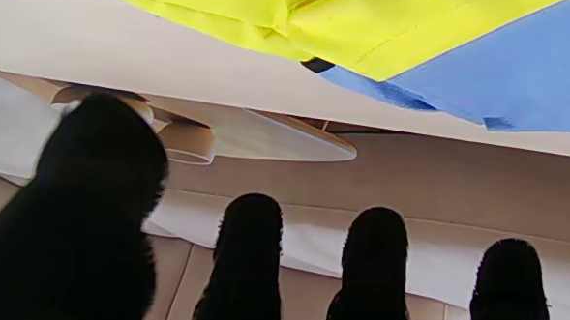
Please tell me the depth of the spot at pixel 175,276 as seen from the camera. Answer in inches. Don't use digits. Answer: twenty-nine inches
Estimate how far from the lens the spot at pixel 332,160 is. Answer in inches. Don't use digits. Answer: twenty-five inches
What's the camera's distance to the spot at pixel 80,76, in inches? Don't use digits. Answer: thirty-two inches
Measure the straight-line distance from the spot at pixel 175,276 to the spot at pixel 80,76. Answer in inches. Don't use digits. Answer: thirteen inches
